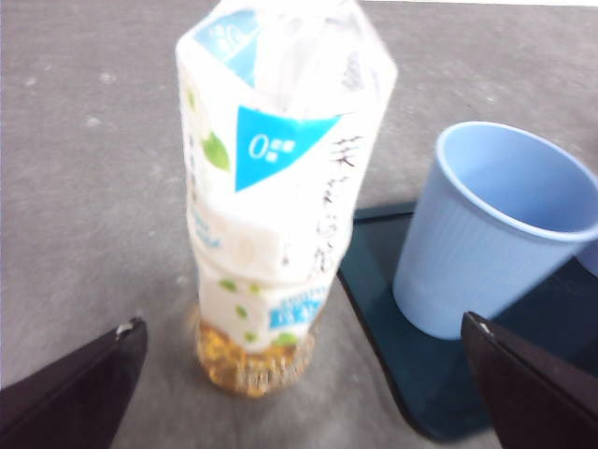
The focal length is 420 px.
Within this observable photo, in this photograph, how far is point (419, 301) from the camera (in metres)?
0.243

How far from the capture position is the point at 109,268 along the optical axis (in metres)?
0.255

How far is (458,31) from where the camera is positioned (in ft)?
1.993

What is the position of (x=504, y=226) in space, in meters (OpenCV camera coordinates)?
(0.082, 0.001, 0.177)

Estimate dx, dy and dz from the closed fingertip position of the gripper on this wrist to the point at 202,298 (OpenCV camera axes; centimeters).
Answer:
(-4.4, 0.1, 5.1)

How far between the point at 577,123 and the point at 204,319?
0.487 meters

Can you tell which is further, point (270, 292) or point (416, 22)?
point (416, 22)

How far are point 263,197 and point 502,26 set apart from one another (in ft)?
2.235

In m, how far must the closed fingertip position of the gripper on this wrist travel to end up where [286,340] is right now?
0.063

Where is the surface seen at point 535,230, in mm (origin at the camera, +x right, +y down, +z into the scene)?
(94, 2, 174)

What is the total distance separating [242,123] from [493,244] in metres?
0.132

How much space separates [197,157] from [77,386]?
0.065m

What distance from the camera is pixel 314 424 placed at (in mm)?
214

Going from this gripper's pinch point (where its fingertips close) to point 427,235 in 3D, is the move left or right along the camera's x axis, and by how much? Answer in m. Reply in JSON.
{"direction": "right", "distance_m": 0.061}

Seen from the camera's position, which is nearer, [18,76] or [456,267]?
[456,267]

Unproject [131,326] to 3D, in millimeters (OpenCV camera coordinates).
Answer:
(-47, 27, 114)

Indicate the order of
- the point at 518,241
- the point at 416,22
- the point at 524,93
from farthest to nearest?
the point at 416,22 > the point at 524,93 > the point at 518,241

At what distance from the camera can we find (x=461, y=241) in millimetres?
197

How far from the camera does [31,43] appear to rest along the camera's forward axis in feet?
1.332

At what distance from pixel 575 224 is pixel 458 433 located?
4.66 inches

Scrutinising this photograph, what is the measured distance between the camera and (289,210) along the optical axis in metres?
0.122

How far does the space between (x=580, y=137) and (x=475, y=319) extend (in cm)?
44.3

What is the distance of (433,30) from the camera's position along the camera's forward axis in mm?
594

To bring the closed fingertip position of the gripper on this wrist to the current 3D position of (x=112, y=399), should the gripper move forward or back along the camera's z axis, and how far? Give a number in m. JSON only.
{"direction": "back", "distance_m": 0.019}

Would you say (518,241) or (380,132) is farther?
(380,132)

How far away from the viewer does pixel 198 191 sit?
0.131 metres

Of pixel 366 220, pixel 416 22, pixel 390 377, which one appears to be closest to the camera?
pixel 390 377
